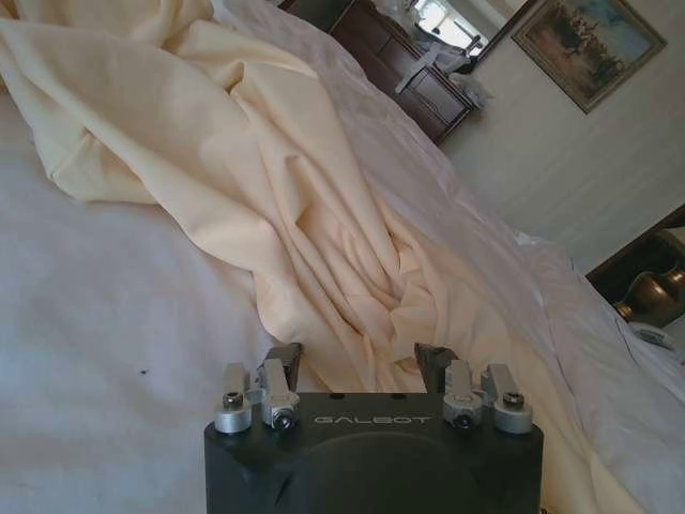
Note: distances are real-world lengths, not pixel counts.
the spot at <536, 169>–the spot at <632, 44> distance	3.3ft
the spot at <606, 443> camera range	1.3ft
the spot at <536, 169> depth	10.8ft
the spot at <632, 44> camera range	9.5ft
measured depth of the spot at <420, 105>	9.8ft
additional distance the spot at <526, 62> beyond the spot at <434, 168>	6.5ft
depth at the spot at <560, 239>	11.0ft
